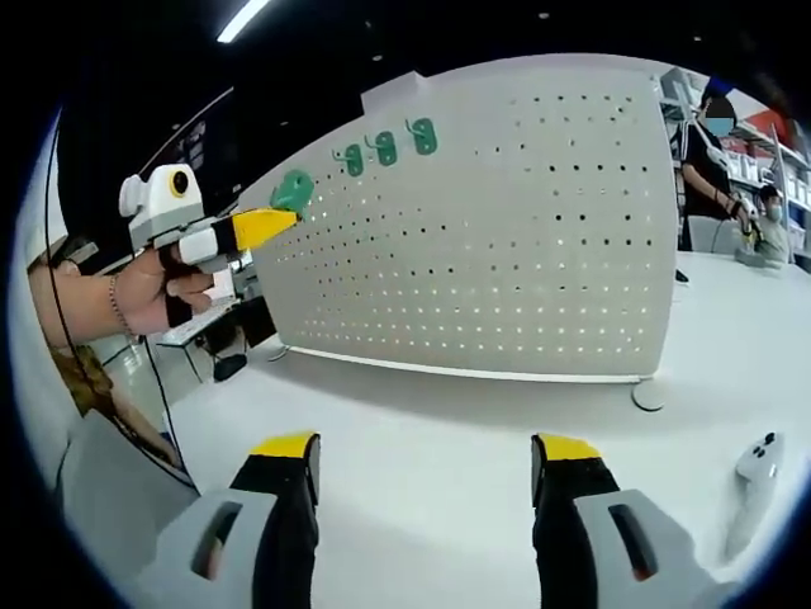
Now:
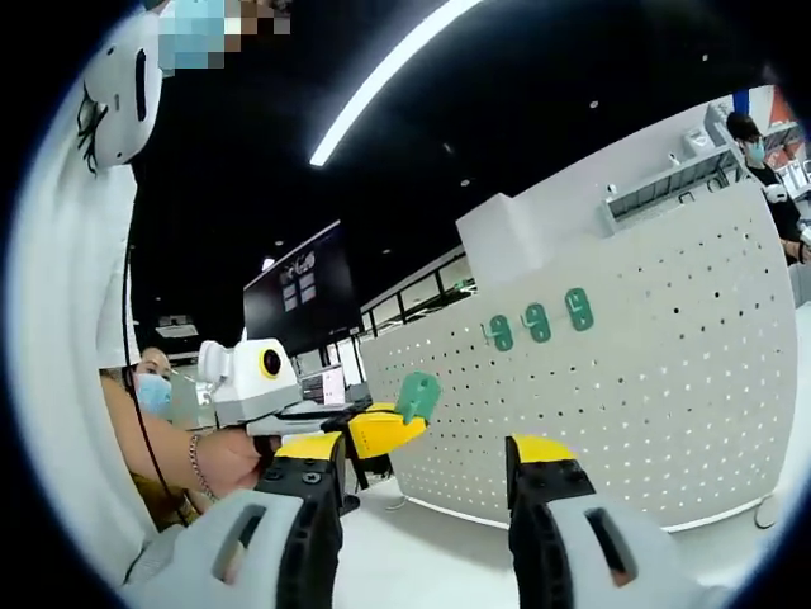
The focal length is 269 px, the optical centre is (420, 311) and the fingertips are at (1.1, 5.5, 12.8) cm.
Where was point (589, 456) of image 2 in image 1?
[457, 297]
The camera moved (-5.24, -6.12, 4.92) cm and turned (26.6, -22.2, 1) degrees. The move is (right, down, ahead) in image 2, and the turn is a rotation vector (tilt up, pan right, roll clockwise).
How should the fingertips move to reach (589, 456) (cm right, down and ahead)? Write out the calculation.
Same point in image 1: (457, 297)
Lens distortion: too large to triangulate
Estimated depth ~ 23.3 cm
Right of the camera ~ 19.7 cm
Down from the camera ~ 16.8 cm
From the fingertips = (right, down, depth) - fingertips = (19.7, 16.8, 23.3) - (1.1, 5.5, 12.8) = (18.6, 11.3, 10.5) cm
Between the fingers? no
